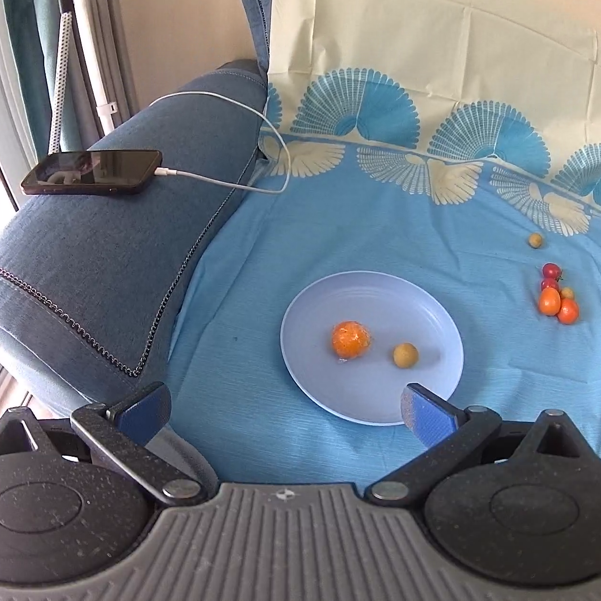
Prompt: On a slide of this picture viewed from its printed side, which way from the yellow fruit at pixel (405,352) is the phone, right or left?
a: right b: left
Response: b

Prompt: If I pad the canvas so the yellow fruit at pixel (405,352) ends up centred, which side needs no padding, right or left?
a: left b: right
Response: a

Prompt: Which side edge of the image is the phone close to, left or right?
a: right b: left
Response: b

